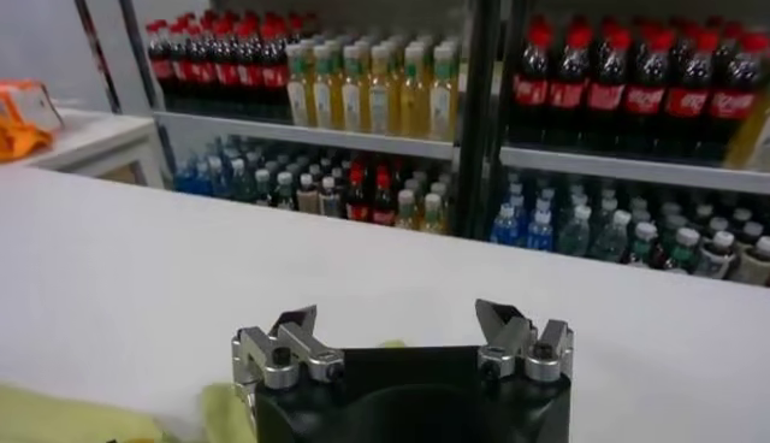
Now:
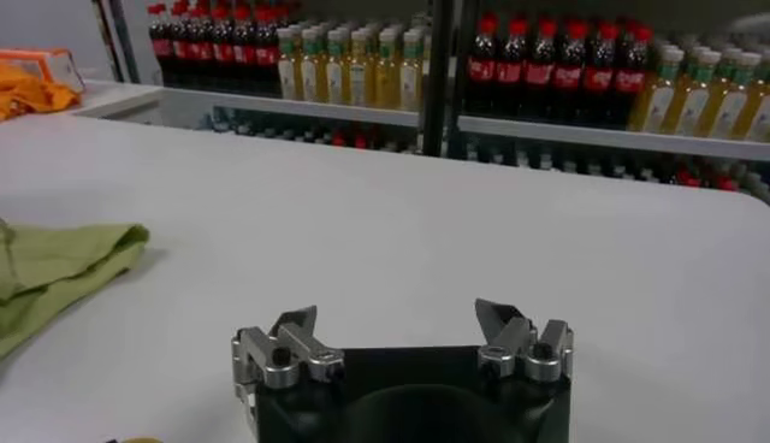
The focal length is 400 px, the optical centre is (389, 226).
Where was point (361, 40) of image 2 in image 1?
[383, 57]
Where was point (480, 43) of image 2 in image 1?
[530, 59]
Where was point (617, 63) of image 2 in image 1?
[716, 82]
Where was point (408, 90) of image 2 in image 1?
[439, 116]
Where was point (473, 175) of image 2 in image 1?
[535, 278]
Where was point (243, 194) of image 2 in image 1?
[190, 321]
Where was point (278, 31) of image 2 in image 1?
[287, 49]
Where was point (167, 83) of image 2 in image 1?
[169, 108]
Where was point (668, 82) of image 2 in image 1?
out of view
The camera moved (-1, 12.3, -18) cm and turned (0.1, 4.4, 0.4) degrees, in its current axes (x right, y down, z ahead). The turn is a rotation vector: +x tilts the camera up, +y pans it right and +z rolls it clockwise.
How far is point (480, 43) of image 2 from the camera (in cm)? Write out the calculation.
Same point in image 1: (530, 59)
Lens distortion: small
Corrected for the turn = (530, 59) rotated by (-0.1, -4.4, -0.4) degrees = (495, 63)
Disparity in y = 63 - 43 = 20 px
Pixels from centre = 63 - 226 = -163 px
Depth = (focal length × move down - pixels from centre × move ahead) / disparity = (400 × 12.3 - (-163) × (-18)) / 20 = (4920 - 2934) / 20 = 1986 / 20 = 99.3 cm
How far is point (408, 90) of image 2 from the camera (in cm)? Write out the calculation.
Same point in image 1: (439, 116)
Lens distortion: small
Corrected for the turn = (439, 116) rotated by (-0.1, -4.4, -0.4) degrees = (407, 117)
Disparity in y = 117 - 90 = 27 px
Pixels from centre = 117 - 226 = -109 px
Depth = (focal length × move down - pixels from centre × move ahead) / disparity = (400 × 12.3 - (-109) × (-18)) / 27 = (4920 - 1962) / 27 = 2958 / 27 = 109.6 cm
